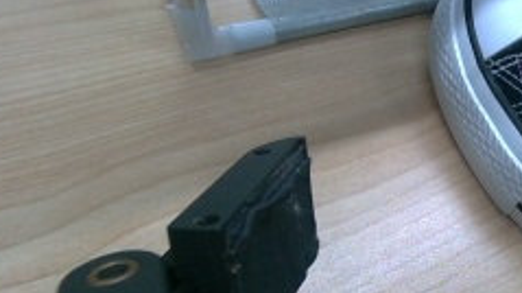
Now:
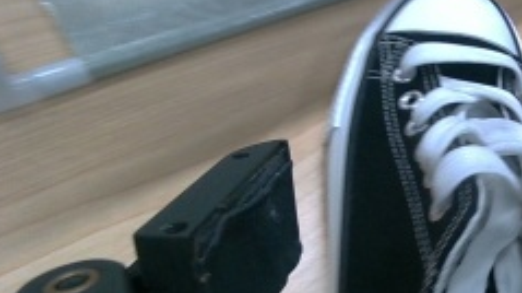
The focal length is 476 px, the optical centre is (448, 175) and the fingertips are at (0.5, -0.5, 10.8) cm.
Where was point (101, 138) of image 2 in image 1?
[279, 96]
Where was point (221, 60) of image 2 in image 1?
[389, 38]
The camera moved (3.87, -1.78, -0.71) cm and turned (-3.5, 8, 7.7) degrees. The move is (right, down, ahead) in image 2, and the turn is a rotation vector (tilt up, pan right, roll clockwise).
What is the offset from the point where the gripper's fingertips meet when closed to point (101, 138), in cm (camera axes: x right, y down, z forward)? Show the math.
Same point in image 1: (279, 96)
Lens distortion: small
With the camera's turn undone = (279, 96) rotated by (3.5, -8, -7.7) degrees = (185, 90)
Shift in x = 185 - 101 = 84 px
Pixels from centre = 185 - 448 = -263 px
Depth = (focal length × move right - pixels from centre × move ahead) / shift = (476 × 3.87 - (-263) × (-0.71)) / 84 = (1842.12 - 186.73) / 84 = 1655.39 / 84 = 19.7 cm
Right of the camera = (x - centre x) × depth / focal length = (101 - 448) × 19.7 / 476 = -14.4 cm
Down from the camera = (y - centre y) × depth / focal length = (138 - 175) × 19.7 / 476 = -1.5 cm
Offset = (right, down, depth) - fingertips = (-14.4, -1.5, 19.7) - (0.5, -0.5, 10.8) = (-14.9, -1.0, 8.9) cm
If I closed now, would that point be between the fingertips? no
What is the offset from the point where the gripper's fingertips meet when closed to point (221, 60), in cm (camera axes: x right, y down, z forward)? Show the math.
Same point in image 1: (389, 38)
Lens distortion: small
With the camera's turn undone = (389, 38) rotated by (3.5, -8, -7.7) degrees = (297, 15)
Shift in x = 297 - 221 = 76 px
Pixels from centre = 297 - 448 = -151 px
Depth = (focal length × move right - pixels from centre × move ahead) / shift = (476 × 3.87 - (-151) × (-0.71)) / 76 = (1842.12 - 107.21) / 76 = 1734.91 / 76 = 22.8 cm
Right of the camera = (x - centre x) × depth / focal length = (221 - 448) × 22.8 / 476 = -10.9 cm
Down from the camera = (y - centre y) × depth / focal length = (60 - 175) × 22.8 / 476 = -5.5 cm
Offset = (right, down, depth) - fingertips = (-10.9, -5.5, 22.8) - (0.5, -0.5, 10.8) = (-11.4, -5.0, 12.0) cm
If I closed now, would that point be between the fingertips? no
